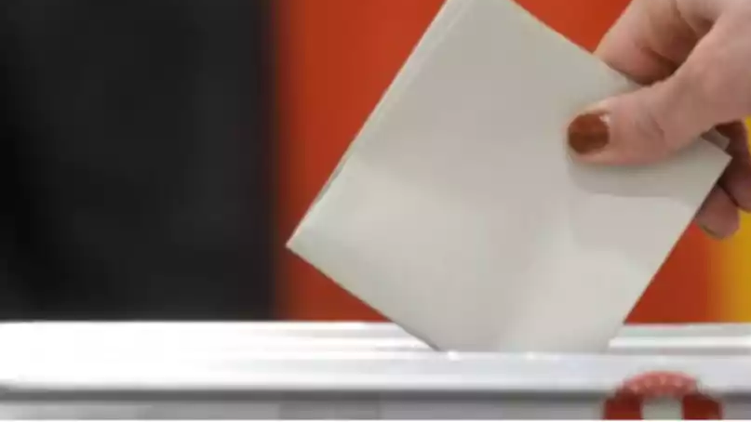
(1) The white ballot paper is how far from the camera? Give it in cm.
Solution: 55.5 centimetres.
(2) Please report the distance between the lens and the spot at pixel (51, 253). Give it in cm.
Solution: 73.4 centimetres.
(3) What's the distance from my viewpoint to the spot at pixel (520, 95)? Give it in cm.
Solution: 55.7 centimetres.
